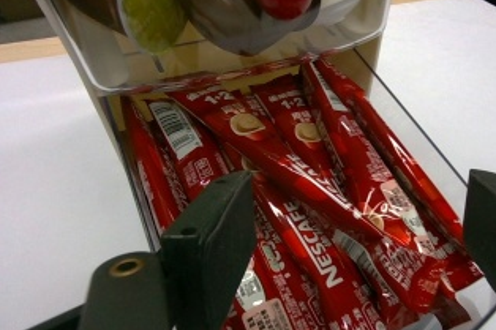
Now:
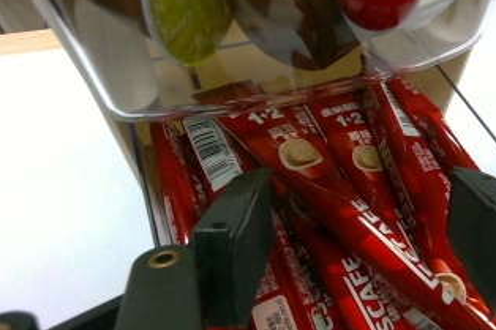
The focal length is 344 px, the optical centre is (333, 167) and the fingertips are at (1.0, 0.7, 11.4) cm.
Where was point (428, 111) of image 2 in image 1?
[355, 92]
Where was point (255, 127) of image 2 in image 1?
[210, 106]
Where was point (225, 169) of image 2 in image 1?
[187, 141]
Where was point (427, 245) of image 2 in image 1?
[354, 191]
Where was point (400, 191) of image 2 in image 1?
[333, 154]
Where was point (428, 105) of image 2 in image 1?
[355, 87]
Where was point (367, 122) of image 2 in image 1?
[307, 105]
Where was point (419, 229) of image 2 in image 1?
[348, 181]
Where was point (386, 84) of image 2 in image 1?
[315, 65]
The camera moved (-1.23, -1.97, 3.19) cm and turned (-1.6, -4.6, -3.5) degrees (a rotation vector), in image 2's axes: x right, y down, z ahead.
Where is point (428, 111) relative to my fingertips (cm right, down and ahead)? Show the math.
In image 1: (355, 92)
Lens distortion: small
Corrected for the turn = (355, 92) rotated by (1.6, 4.6, 3.5) degrees = (388, 84)
Shift in x = 388 - 428 = -40 px
Pixels from centre = 388 - 333 = 55 px
Depth = (focal length * move right - pixels from centre * move ahead) / shift = (344 * (-1.23) - 55 * 3.19) / (-40) = (-423.12 - 175.45) / (-40) = -598.57 / (-40) = 15.0 cm
Right of the camera = (x - centre x) * depth / focal length = (428 - 333) * 15.0 / 344 = 4.1 cm
Down from the camera = (y - centre y) * depth / focal length = (111 - 167) * 15.0 / 344 = -2.4 cm
Offset = (right, down, depth) - fingertips = (4.1, -2.4, 15.0) - (1.0, 0.7, 11.4) = (3.1, -3.1, 3.6) cm
Between the fingers? no
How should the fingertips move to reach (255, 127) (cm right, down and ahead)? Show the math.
In image 1: (210, 106)
Lens distortion: small
Corrected for the turn = (210, 106) rotated by (1.6, 4.6, 3.5) degrees = (244, 91)
Shift in y = 91 - 127 = -36 px
Pixels from centre = 91 - 167 = -76 px
Depth = (focal length * move down - pixels from centre * move ahead) / shift = (344 * (-1.97) - (-76) * 3.19) / (-36) = (-677.68 - (-242.44)) / (-36) = -435.24 / (-36) = 12.1 cm
Right of the camera = (x - centre x) * depth / focal length = (255 - 333) * 12.1 / 344 = -2.7 cm
Down from the camera = (y - centre y) * depth / focal length = (127 - 167) * 12.1 / 344 = -1.4 cm
Offset = (right, down, depth) - fingertips = (-2.7, -1.4, 12.1) - (1.0, 0.7, 11.4) = (-3.7, -2.1, 0.7) cm
Between the fingers? no
